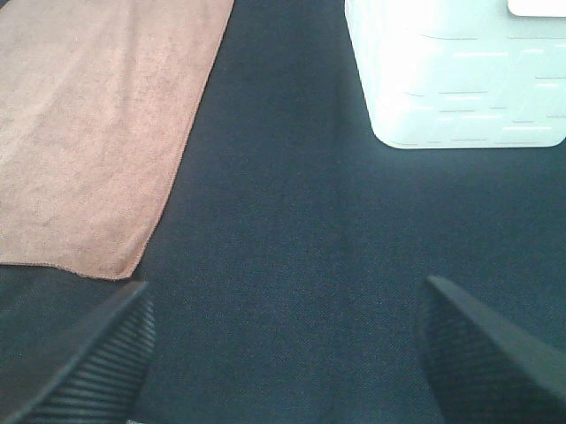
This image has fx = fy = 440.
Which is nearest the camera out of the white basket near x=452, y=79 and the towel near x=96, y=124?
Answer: white basket
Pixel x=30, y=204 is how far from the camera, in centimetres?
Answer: 40.9
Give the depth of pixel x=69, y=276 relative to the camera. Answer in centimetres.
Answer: 36.3
